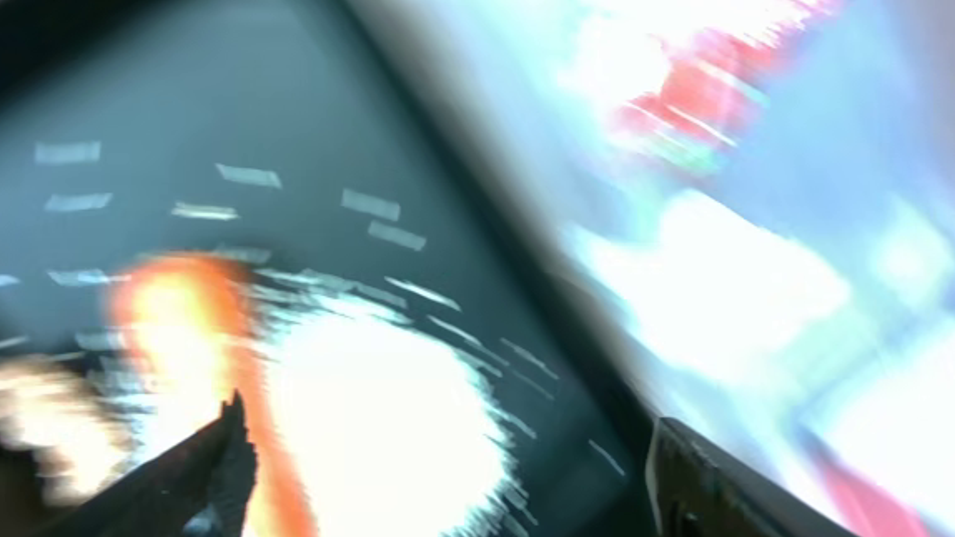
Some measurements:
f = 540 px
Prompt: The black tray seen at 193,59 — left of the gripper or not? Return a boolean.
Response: True

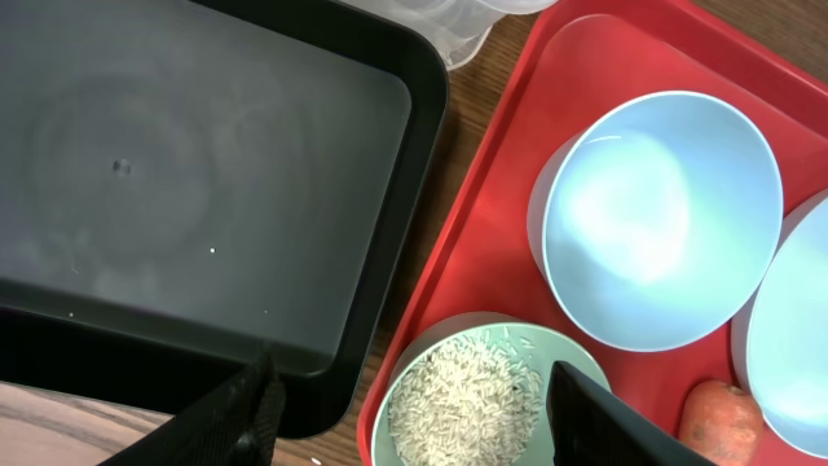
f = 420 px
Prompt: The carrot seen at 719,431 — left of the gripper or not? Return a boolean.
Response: False

